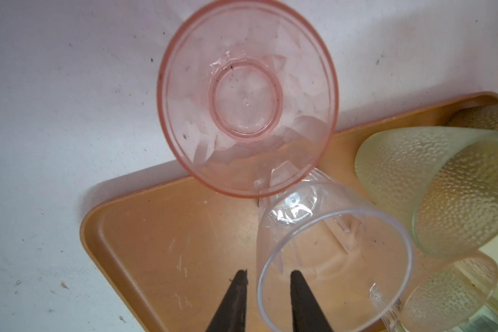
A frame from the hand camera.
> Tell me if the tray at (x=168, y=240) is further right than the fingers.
No.
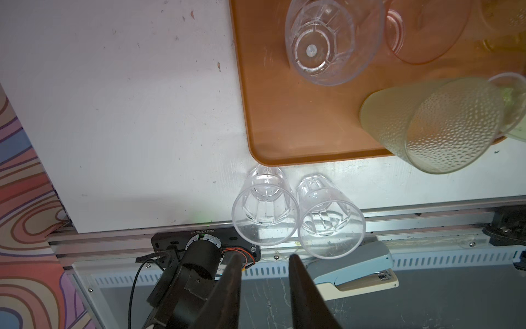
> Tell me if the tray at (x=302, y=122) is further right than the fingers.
Yes.
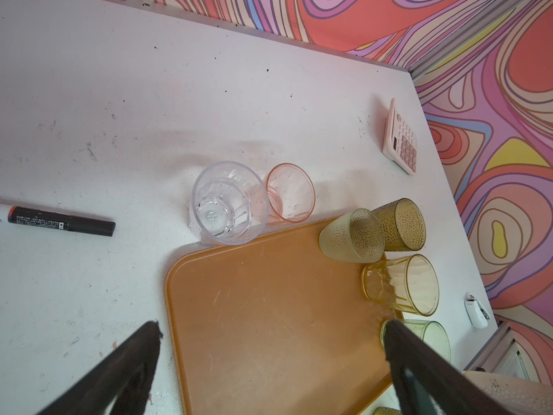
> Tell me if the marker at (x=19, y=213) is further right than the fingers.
No.
